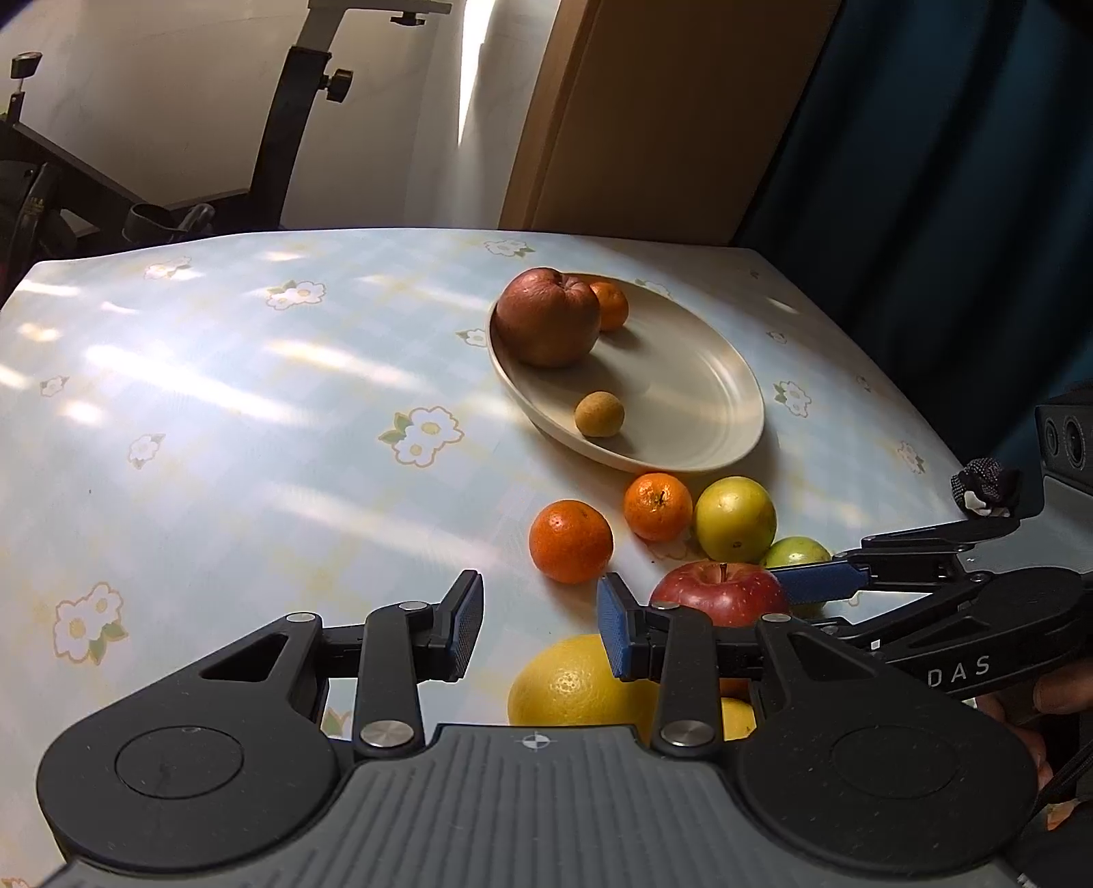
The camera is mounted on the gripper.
Looking at the frame, which way is the red apple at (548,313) from the lemon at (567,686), up or down?

up

The spot occupied by the cream plate at (688,393) is where the red apple at (548,313) needs to end up; what move in the camera's left/right, up/down and forward/back directions gets it there? Report lengths in m. Count left and down and forward as positive.

-0.097, 0.039, 0.054

width of the red apple less than 0.1 m? Reply YES or NO.

YES.

Okay, so there's the lemon. Is the cream plate at (688,393) farther from the camera than that, or closer?

farther

Suppose the small tan round fruit at (601,414) doesn't move. Would the lemon have to travel farther from the camera or closer to the camera to reach it?

farther

Which is it in the photo: is the small tan round fruit at (601,414) up or down from the lemon?

up

